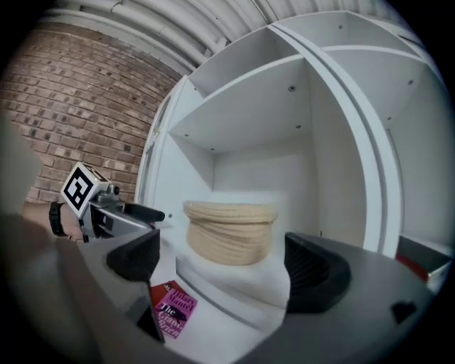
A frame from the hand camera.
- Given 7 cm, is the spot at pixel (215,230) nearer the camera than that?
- nope
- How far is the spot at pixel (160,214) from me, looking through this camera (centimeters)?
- 22.7 cm or so.
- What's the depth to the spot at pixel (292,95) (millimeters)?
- It's roughly 156 mm from the lens.
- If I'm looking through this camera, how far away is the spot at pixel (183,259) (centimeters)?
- It's roughly 15.0 cm from the lens.
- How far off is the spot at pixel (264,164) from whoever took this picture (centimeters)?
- It's 34.6 cm away.
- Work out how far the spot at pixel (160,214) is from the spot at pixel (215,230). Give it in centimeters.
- About 15.9 cm, straight-line.
